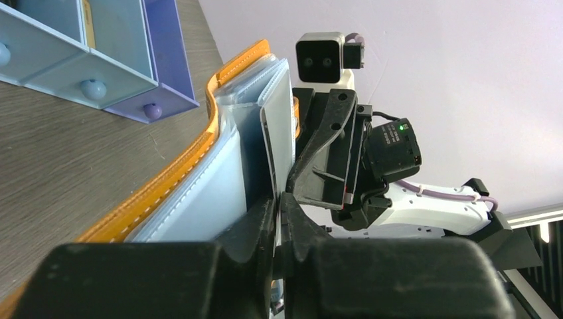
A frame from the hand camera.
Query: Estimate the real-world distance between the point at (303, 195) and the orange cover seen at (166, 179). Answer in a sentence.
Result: The straight-line distance between the point at (303, 195) and the orange cover seen at (166, 179) is 11.4 cm.
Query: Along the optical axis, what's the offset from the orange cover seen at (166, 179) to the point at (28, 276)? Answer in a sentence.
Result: The front-to-back separation from the orange cover seen at (166, 179) back to the point at (28, 276) is 11.5 cm.
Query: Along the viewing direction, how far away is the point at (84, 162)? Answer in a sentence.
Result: Seen from the camera, the point at (84, 162) lies at a depth of 26.9 cm.
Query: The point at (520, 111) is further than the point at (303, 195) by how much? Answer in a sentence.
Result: Along the optical axis, the point at (520, 111) lies beyond the point at (303, 195) by 49.9 cm.
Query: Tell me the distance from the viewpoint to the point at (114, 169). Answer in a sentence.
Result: The depth of the point at (114, 169) is 30.0 cm.
